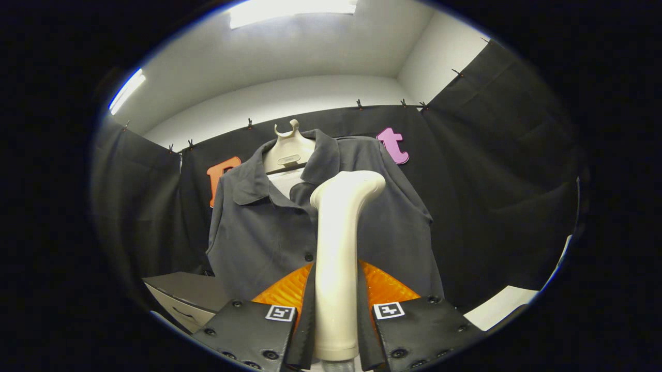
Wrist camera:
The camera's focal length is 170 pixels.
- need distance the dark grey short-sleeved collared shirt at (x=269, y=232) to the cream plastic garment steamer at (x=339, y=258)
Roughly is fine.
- roughly 23 cm
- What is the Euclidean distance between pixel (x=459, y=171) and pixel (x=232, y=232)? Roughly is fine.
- 132 cm
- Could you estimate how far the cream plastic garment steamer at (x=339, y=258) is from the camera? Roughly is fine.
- Close to 11 cm.
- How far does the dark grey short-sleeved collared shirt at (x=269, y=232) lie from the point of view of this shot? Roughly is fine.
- Maybe 29 cm.
